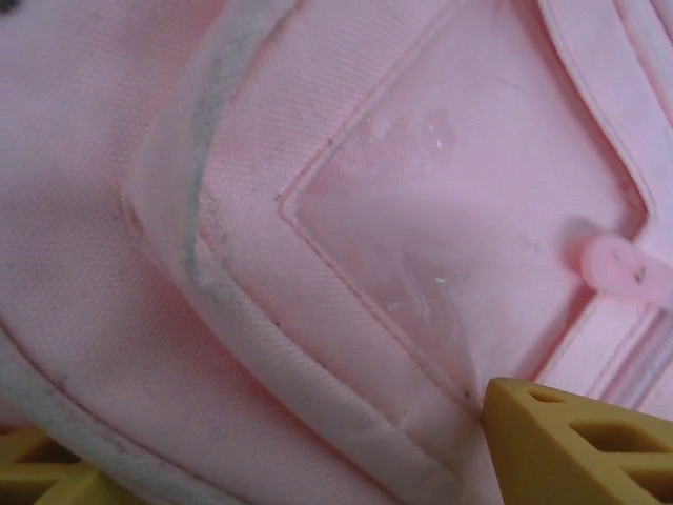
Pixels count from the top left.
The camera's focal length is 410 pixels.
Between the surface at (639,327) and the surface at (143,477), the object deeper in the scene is the surface at (639,327).
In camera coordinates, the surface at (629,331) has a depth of 116 millimetres.
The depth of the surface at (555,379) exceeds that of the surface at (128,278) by 42 millimetres.
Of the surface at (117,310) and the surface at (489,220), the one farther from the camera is the surface at (489,220).
